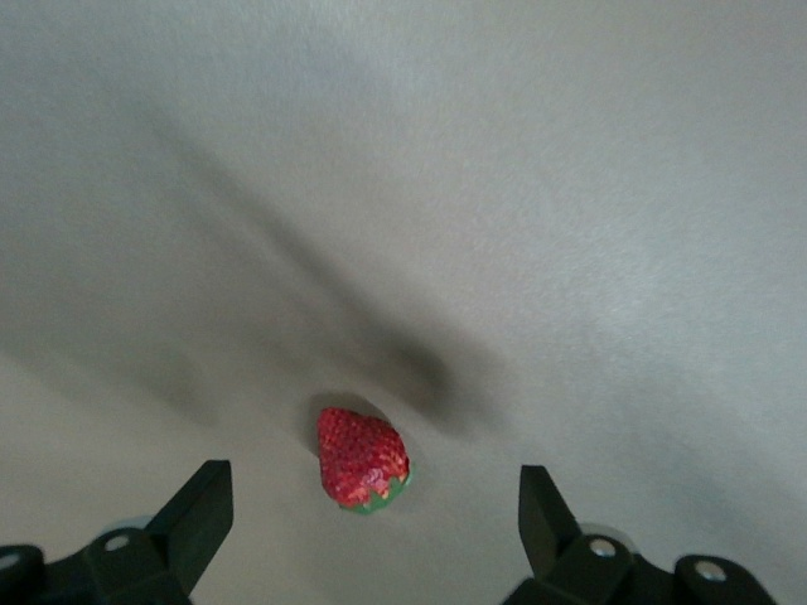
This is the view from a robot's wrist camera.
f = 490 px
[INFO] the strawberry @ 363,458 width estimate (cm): 3.1
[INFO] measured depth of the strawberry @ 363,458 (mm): 166
